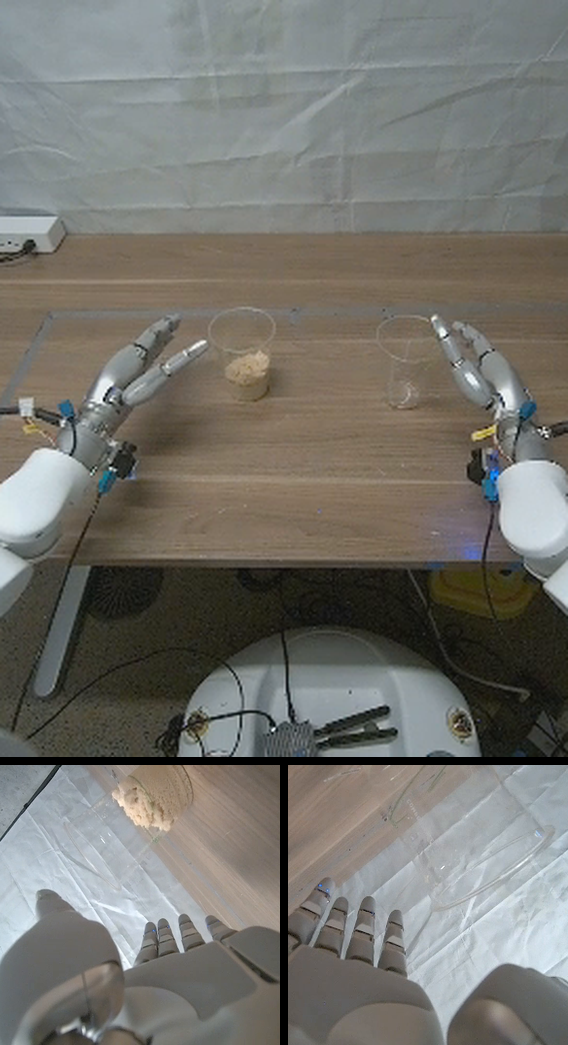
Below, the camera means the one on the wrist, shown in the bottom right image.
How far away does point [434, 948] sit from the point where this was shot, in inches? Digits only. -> 26.1
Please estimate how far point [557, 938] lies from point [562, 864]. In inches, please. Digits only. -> 7.6
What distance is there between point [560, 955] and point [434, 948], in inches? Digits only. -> 14.3
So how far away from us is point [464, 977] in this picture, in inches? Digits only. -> 27.0
